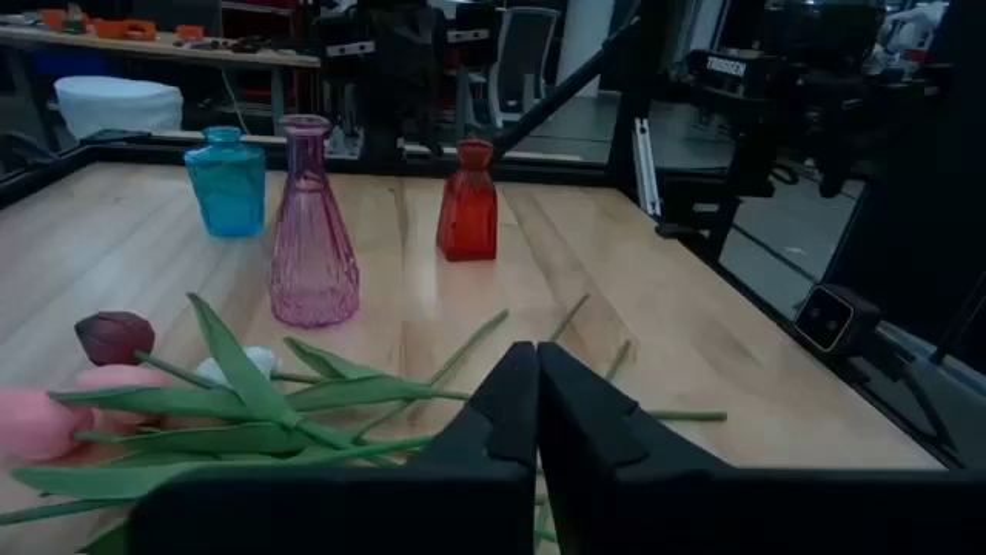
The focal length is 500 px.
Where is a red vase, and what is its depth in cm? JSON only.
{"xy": [467, 222], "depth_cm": 48.4}
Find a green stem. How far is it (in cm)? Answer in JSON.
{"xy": [566, 321], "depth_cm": 42.0}
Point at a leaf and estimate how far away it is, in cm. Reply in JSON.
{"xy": [265, 401], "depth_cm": 27.0}
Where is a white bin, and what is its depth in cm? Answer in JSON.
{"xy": [103, 102], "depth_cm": 202.4}
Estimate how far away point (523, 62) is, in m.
3.042
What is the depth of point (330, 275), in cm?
38.7
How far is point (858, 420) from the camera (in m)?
0.350
